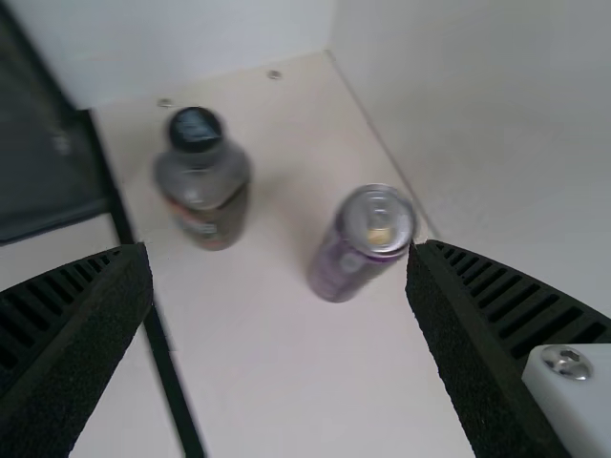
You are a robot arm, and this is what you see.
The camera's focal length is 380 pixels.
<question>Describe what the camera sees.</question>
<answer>A bottle with a dark cap and a purple and silver can stand on a pale surface next to white walls. Black ridged gripper fingers reach in from the lower left and right. The picture is a bit blurry, and a dark strip runs down the left side.</answer>
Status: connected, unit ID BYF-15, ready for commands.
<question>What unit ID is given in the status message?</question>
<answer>BYF-15</answer>
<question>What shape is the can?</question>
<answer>A cylinder.</answer>
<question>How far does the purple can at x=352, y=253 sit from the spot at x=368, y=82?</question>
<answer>It's about 266 mm.</answer>
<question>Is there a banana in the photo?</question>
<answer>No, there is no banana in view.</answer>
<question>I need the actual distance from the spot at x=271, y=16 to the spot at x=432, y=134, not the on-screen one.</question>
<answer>About 223 mm apart.</answer>
